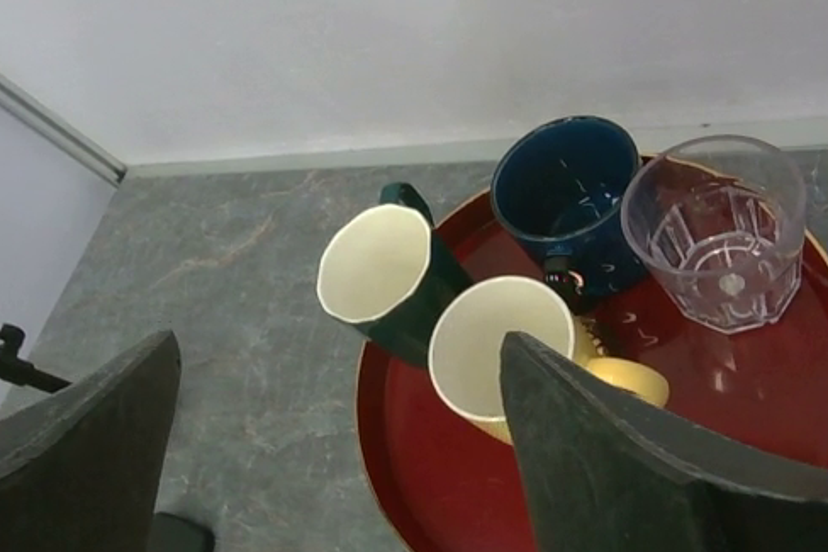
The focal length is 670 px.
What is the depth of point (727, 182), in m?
0.37
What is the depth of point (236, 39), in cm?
59.6
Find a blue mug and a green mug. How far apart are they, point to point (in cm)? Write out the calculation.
Blue mug: at (560, 182), depth: about 44.3 cm
Green mug: at (391, 276), depth: about 40.2 cm
Gap across the image: about 13.1 cm
Depth gap = 44.3 - 40.2 = 4.1 cm
Total distance = sqrt(gap across the image^2 + depth gap^2) = sqrt(13.1^2 + 4.1^2) = 13.7 cm
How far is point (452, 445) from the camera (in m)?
0.45
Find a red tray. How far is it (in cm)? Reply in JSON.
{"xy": [779, 389], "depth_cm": 35.3}
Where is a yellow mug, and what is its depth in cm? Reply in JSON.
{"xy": [499, 306], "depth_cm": 36.0}
